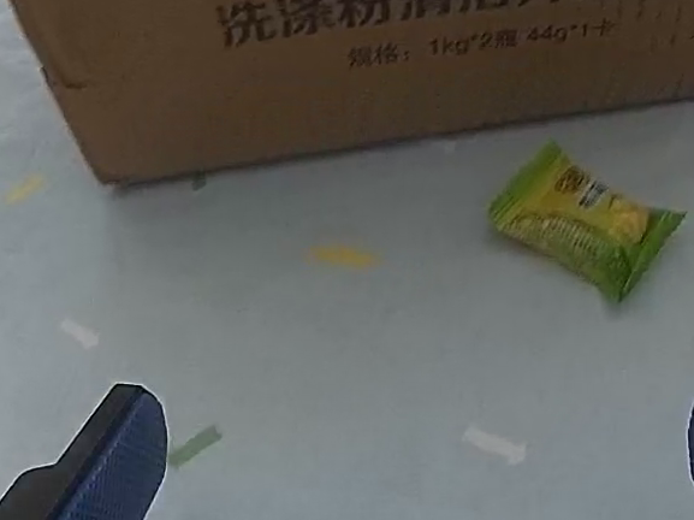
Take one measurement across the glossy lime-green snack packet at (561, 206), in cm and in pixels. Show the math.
Physical size: about 4.4 cm
Edges: (511, 177), (654, 262)
Size in the image = sqrt((654 - 511)^2 + (262 - 177)^2) = 166 px
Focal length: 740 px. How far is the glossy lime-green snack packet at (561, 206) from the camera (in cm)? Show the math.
Depth = focal length * physical size / size in the image = 740 * 4.4 / 166 = 19.6 cm
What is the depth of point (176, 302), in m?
0.19
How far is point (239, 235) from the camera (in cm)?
20.2
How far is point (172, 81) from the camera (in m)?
0.18
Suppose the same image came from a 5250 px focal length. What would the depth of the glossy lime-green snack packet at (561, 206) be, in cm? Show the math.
Depth = focal length * physical size / size in the image = 5250 * 4.4 / 166 = 139.2 cm
